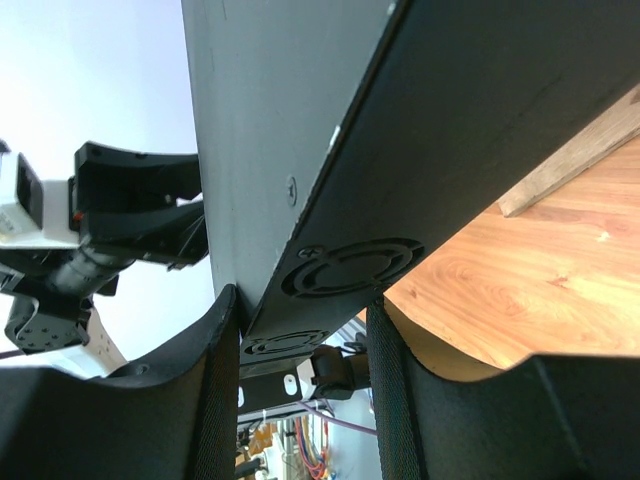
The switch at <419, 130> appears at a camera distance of 5.5cm.
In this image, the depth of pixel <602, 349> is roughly 32.7cm.
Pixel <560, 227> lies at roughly 35.7cm from the camera.
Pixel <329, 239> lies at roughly 8.0cm from the camera.
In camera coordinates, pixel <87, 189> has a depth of 29.5cm.
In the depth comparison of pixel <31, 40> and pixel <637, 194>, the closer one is pixel <637, 194>.
